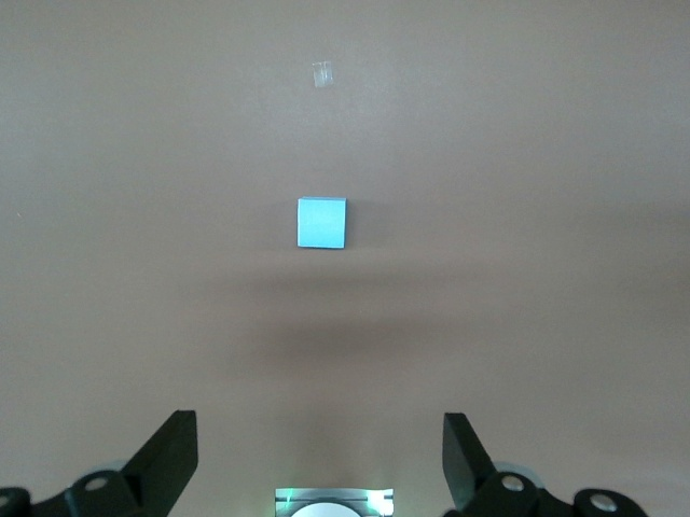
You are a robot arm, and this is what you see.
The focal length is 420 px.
To reach the blue block at [319, 214], the hand has to go left.
The up/down offset of the blue block at [319, 214] from the tool axis, in the tool frame, is 9 cm up.
The remaining forward travel before the fingers are even with the blue block at [319, 214] is 38 cm.
